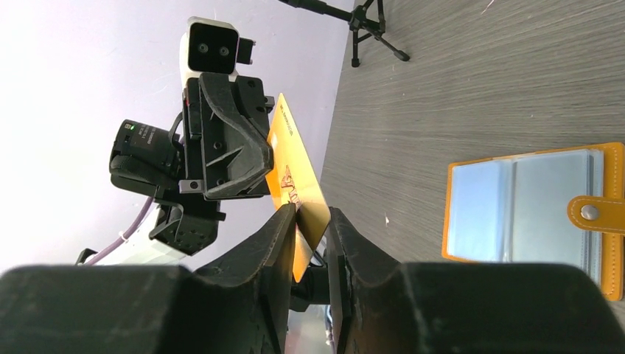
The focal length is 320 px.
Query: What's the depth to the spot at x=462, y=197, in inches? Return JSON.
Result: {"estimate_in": 13}
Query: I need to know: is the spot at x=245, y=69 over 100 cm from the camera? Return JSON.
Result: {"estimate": false}
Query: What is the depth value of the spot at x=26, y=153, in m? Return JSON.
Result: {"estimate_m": 0.63}
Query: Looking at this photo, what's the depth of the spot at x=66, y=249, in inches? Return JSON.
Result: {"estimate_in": 27}
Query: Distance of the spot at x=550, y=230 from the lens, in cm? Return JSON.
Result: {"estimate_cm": 24}
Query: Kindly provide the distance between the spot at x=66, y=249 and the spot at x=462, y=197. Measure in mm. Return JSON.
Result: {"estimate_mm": 790}
